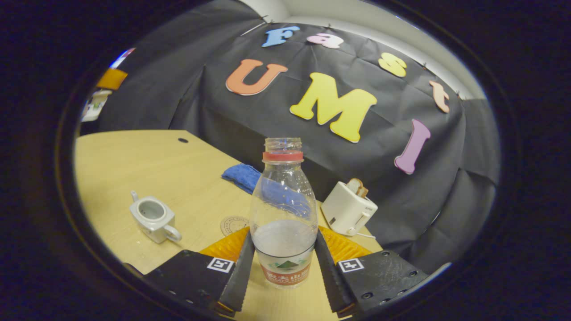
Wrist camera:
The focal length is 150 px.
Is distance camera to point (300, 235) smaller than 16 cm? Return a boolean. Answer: True
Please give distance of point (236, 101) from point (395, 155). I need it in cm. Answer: 87.1 cm.
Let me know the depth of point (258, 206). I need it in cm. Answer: 10.4 cm.
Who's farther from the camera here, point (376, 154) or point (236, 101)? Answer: Point (236, 101).
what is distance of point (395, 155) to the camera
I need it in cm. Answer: 51.0 cm.
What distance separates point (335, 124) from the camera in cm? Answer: 59.5 cm.
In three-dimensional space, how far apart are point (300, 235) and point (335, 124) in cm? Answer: 60.0 cm.
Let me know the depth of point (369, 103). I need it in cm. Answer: 54.8 cm.
